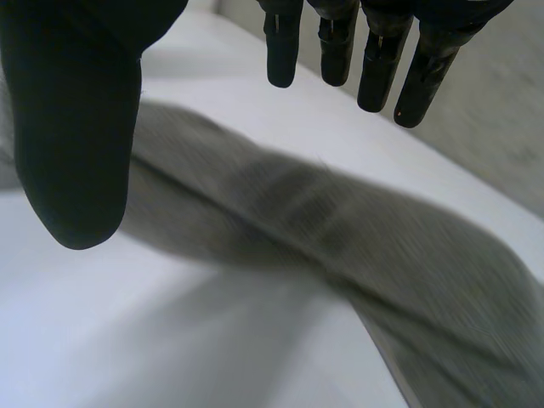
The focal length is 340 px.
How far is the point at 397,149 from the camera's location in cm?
57.5

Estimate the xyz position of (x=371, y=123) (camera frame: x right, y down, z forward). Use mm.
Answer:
(193, -146, 629)

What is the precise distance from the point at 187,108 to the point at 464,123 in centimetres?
48.4

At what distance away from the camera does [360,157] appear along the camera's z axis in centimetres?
49.5

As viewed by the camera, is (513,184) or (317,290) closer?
(317,290)

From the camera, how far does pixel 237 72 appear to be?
587 millimetres

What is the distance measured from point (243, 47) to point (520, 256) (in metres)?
0.634

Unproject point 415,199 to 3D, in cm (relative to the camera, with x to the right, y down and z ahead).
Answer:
(20.2, -0.3, 46.1)

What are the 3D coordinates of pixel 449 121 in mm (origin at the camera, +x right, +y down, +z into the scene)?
(330, -145, 609)

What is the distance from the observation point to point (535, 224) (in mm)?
543

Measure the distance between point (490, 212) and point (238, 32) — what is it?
0.661m

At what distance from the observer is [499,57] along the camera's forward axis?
1.763ft

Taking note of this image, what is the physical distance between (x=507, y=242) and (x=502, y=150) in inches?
7.14

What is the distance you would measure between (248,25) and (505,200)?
2.256 feet

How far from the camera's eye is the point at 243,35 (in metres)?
0.801

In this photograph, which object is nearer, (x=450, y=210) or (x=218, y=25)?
(x=450, y=210)

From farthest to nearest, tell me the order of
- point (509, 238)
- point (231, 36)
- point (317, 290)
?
point (231, 36) → point (509, 238) → point (317, 290)

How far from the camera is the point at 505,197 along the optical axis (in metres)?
0.580

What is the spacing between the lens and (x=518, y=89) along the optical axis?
1.748 ft

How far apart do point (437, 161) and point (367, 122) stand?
5.62 inches

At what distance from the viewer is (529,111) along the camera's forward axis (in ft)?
1.742

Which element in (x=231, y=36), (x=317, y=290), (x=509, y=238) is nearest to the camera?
(x=317, y=290)
